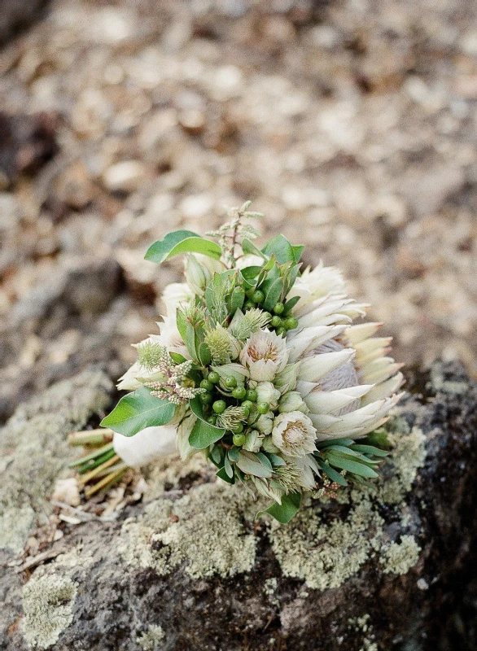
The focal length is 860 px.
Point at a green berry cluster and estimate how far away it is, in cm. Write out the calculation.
Location: (229, 399)
Opposite edges: (204, 371), (257, 433)
Span in the image = √((257 - 204)² + (433 - 371)²) = 82 px
Physical span ≈ 6.9 cm
Depth = focal length × physical span / span in the image = 860 × 6.9 / 82 = 72.4 cm
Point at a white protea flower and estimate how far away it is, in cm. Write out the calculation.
Location: (341, 364)
Opposite edges: (315, 269), (361, 435)
Span in the image = √((361 - 315)² + (435 - 269)²) = 172 px
Physical span ≈ 15.4 cm
Depth = focal length × physical span / span in the image = 860 × 15.4 / 172 = 77.0 cm
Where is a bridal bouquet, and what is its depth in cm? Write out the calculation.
Location: (255, 373)
Opposite edges: (137, 348), (394, 402)
Span in the image = √((394 - 137)² + (402 - 348)²) = 263 px
Physical span ≈ 22.9 cm
Depth = focal length × physical span / span in the image = 860 × 22.9 / 263 = 74.9 cm
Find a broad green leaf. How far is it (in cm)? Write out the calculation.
Location: (181, 246)
Opposite edges: (147, 249), (217, 244)
Span in the image = √((217 - 147)² + (249 - 244)²) = 70 px
Physical span ≈ 6.4 cm
Depth = focal length × physical span / span in the image = 860 × 6.4 / 70 = 78.6 cm
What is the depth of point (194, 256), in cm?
79.8
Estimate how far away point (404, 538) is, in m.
0.83
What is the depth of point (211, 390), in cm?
73.8
